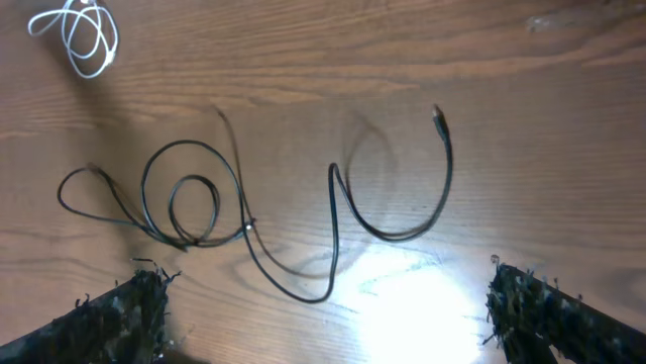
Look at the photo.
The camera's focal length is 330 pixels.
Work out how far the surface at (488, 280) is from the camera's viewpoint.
336 millimetres
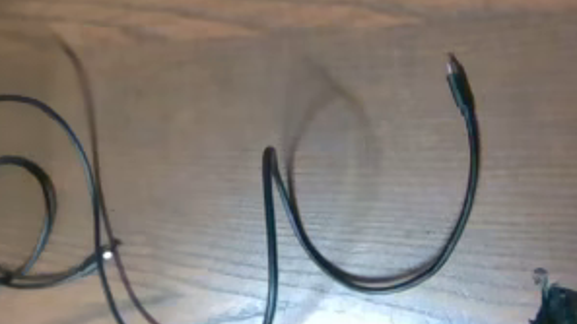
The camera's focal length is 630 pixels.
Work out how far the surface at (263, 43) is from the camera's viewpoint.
419 millimetres
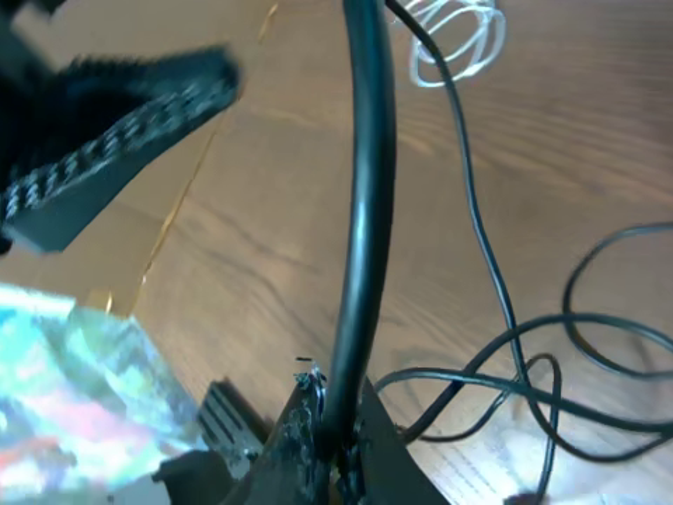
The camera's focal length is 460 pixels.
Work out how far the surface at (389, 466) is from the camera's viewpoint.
63 millimetres
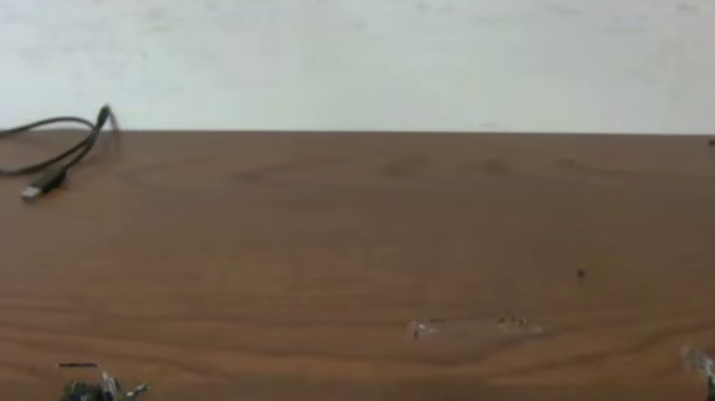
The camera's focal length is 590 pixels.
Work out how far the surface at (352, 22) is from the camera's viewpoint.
571 millimetres
